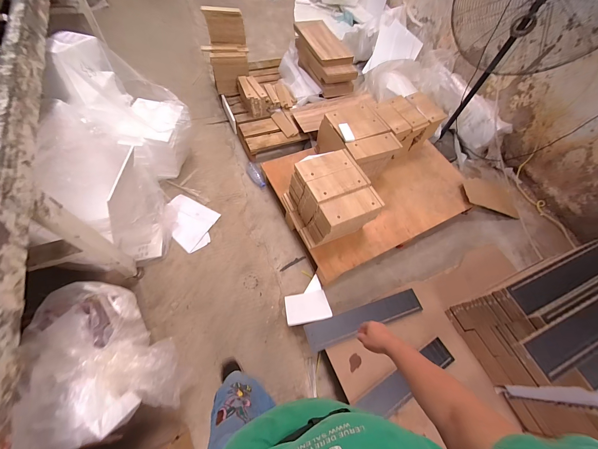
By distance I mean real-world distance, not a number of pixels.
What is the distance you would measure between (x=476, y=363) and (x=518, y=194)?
54.08 inches

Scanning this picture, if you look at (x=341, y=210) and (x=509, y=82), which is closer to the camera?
(x=341, y=210)

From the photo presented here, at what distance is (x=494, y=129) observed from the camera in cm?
177.4

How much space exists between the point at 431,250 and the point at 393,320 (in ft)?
1.775

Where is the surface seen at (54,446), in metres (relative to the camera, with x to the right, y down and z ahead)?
(-0.645, 0.584, 0.672)

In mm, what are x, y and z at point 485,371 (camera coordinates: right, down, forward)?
(797, 628, 1091)

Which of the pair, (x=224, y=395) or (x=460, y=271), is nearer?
(x=224, y=395)

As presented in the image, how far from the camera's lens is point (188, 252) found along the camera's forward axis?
1346mm

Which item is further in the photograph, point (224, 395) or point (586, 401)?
point (586, 401)

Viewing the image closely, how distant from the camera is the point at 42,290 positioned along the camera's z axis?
1015mm

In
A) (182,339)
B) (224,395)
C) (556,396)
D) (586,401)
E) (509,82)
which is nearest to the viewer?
(224,395)

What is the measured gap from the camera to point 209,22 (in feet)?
5.041

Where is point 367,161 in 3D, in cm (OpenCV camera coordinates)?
(34.8, -32.2, 130.5)

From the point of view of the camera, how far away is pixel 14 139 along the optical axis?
2.188ft

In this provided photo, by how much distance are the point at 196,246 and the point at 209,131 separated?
0.875 metres

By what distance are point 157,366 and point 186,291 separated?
51.5 centimetres

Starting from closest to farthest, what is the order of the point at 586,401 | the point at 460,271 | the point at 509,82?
the point at 586,401, the point at 460,271, the point at 509,82

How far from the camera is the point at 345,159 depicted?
4.178ft

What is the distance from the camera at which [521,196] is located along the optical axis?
1826 mm

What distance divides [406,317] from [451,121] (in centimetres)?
141.2

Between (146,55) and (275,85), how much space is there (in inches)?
42.84

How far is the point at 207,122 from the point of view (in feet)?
5.978

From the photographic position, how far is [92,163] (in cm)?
104.4
